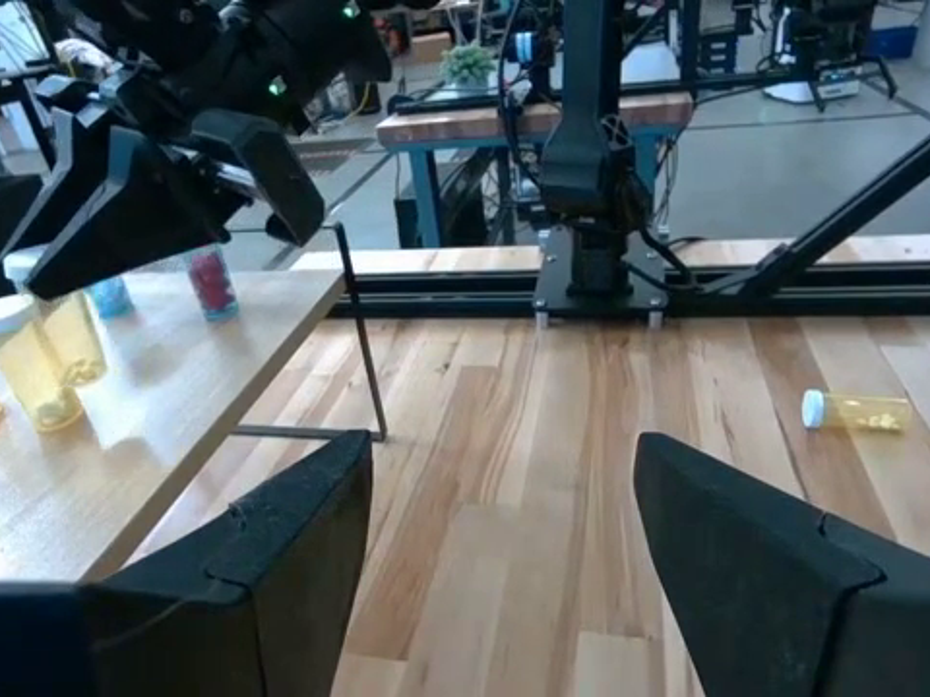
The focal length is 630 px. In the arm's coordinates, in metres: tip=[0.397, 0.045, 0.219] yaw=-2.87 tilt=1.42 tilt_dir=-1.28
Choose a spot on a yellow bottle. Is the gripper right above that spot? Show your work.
Yellow bottle: at (0, 320)
Where the gripper would land: below the image
Error right in the image ≈ -0.214 m
Error up in the image ≈ 0.157 m
Image right, in the arm's axes = (cos(yaw), sin(yaw)) = (cos(-2.87), sin(-2.87)) = (-0.963, -0.268)
Image up, in the arm's axes = (-sin(yaw), cos(yaw)) = (0.268, -0.963)
Move = error right × image right + error up × image up = -0.214 × (-0.963, -0.268) + 0.157 × (0.268, -0.963) = (0.248, -0.094) m
New position = tip + move = (0.397, 0.045) + (0.248, -0.094) = (0.645, -0.049) m
Distance to move = √(0.248² + (-0.094)²) = 0.265 m
Lined up (within 0.02 m)? 0.265 ≥ 0.02, so no
